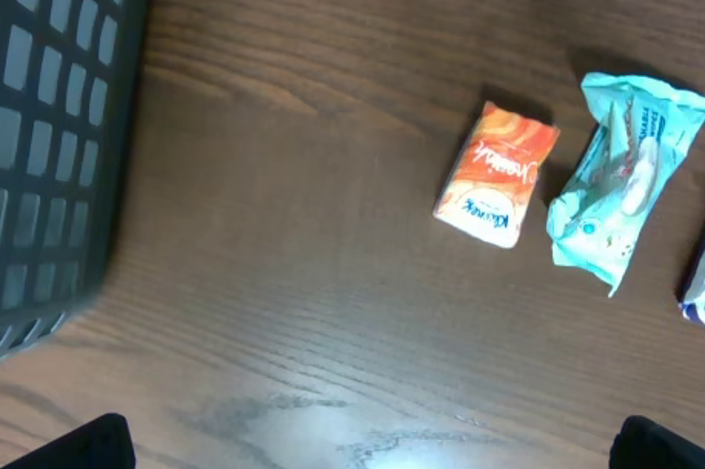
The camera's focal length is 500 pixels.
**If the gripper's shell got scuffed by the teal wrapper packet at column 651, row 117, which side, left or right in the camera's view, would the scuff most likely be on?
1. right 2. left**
1

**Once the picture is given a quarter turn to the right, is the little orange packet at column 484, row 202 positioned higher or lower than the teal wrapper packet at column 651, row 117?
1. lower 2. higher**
2

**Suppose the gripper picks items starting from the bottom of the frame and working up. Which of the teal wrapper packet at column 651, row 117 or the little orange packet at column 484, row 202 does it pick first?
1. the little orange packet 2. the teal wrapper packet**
1

